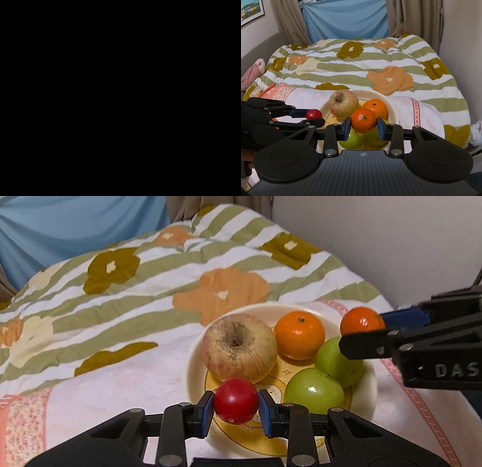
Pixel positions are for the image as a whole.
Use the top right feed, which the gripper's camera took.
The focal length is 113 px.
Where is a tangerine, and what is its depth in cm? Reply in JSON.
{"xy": [363, 120], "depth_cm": 12.8}
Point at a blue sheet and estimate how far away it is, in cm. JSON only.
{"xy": [345, 19], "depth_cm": 122.3}
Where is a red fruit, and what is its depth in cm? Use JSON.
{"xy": [313, 114], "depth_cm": 19.5}
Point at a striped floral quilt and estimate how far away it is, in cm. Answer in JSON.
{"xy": [361, 63], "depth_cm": 78.0}
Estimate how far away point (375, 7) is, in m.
1.060
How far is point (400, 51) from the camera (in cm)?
82.4
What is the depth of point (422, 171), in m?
0.037
